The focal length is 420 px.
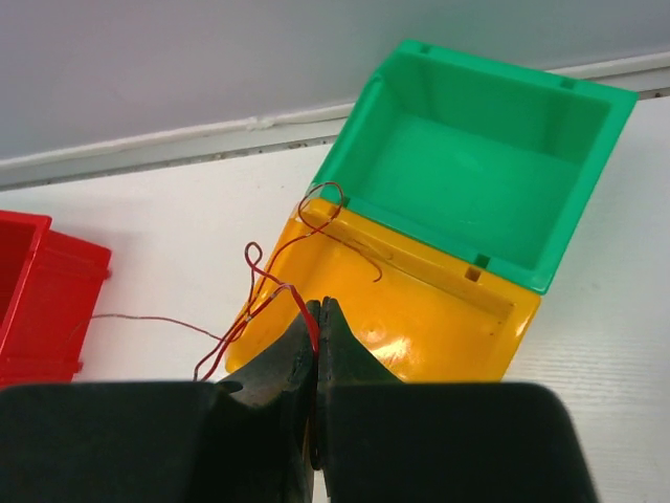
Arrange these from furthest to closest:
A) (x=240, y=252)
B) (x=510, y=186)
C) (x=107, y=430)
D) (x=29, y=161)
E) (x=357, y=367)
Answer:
(x=29, y=161)
(x=240, y=252)
(x=510, y=186)
(x=357, y=367)
(x=107, y=430)

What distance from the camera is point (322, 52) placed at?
317mm

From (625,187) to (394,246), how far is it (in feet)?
0.573

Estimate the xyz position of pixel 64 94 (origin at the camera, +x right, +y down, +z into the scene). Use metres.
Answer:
(-0.254, -0.148, 0.380)

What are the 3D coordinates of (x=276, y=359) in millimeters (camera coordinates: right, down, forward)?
(-13, 23, 90)

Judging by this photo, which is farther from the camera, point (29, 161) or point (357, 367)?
point (29, 161)

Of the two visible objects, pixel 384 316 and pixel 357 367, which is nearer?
pixel 357 367

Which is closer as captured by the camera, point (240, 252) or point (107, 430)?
point (107, 430)

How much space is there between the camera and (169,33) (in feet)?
0.995

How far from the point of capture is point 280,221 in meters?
0.355

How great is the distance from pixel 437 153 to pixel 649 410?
0.217 metres

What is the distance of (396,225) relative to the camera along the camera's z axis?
0.237 m

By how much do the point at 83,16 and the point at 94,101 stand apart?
0.367 feet

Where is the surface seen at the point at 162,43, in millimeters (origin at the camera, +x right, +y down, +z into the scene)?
(-133, -161, 313)

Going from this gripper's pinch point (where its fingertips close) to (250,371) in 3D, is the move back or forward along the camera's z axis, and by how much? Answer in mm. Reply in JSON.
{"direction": "back", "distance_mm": 66}

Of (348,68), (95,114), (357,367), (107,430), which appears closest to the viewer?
(107,430)

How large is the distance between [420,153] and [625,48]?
6.45 inches

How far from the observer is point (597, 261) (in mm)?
271

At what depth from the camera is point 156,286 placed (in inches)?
14.89

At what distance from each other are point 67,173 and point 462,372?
468 millimetres

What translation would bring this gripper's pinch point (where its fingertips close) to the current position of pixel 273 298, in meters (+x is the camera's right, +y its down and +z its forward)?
(-0.040, 0.012, 0.146)

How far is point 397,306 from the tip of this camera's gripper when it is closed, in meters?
0.161

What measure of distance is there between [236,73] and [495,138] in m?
0.216

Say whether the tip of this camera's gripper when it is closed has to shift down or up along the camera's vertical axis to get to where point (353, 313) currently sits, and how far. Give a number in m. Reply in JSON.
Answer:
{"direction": "down", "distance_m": 0.025}

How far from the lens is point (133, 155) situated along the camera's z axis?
0.444 m

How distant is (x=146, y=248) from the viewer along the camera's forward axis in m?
0.394

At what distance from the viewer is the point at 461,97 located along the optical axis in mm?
281
